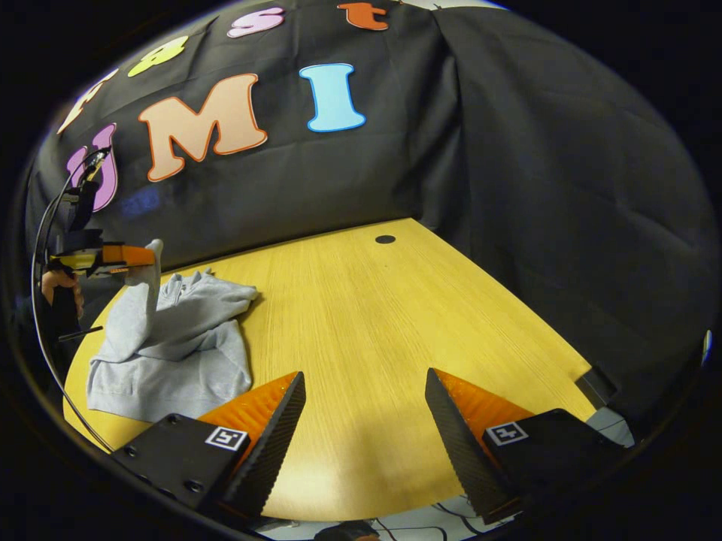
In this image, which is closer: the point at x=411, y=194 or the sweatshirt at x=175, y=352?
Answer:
the sweatshirt at x=175, y=352
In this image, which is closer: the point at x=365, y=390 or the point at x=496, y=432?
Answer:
the point at x=496, y=432
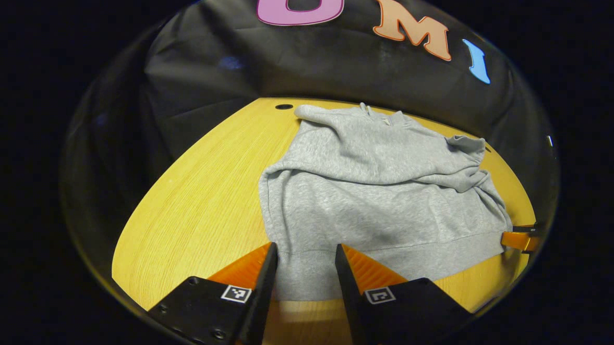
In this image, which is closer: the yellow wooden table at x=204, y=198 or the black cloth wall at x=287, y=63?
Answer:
the yellow wooden table
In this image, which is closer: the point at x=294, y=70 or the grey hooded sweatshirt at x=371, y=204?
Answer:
the grey hooded sweatshirt at x=371, y=204
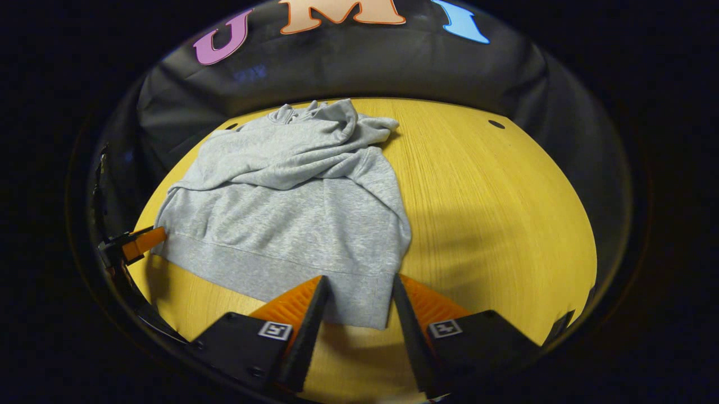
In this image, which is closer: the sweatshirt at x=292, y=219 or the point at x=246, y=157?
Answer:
the sweatshirt at x=292, y=219
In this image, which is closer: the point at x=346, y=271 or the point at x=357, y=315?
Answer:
the point at x=357, y=315
